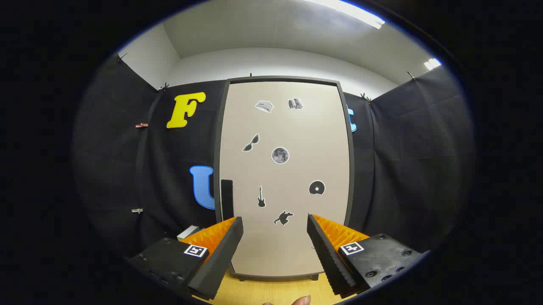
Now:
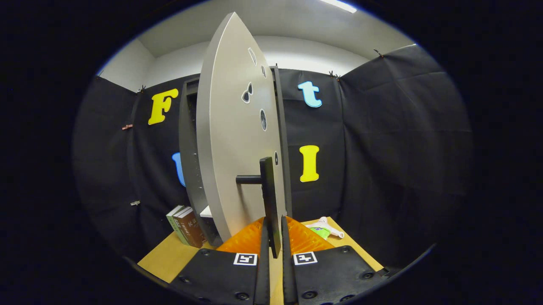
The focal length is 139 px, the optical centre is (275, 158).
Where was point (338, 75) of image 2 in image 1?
[369, 98]
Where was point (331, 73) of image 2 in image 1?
[362, 95]
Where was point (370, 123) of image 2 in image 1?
[400, 149]
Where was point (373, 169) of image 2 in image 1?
[398, 196]
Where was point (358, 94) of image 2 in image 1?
[389, 119]
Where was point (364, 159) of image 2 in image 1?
[390, 186]
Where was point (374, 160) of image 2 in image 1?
[400, 187]
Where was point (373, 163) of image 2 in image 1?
[399, 190]
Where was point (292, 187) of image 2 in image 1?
hidden
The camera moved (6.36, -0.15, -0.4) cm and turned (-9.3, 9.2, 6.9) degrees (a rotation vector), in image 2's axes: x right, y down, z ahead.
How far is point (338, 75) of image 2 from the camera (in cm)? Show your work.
Same point in image 1: (369, 98)
Lens distortion: too large to triangulate
Estimated depth ~ 100.4 cm
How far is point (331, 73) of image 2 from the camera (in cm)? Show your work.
Same point in image 1: (362, 95)
Lens distortion: too large to triangulate
Estimated depth ~ 98.7 cm
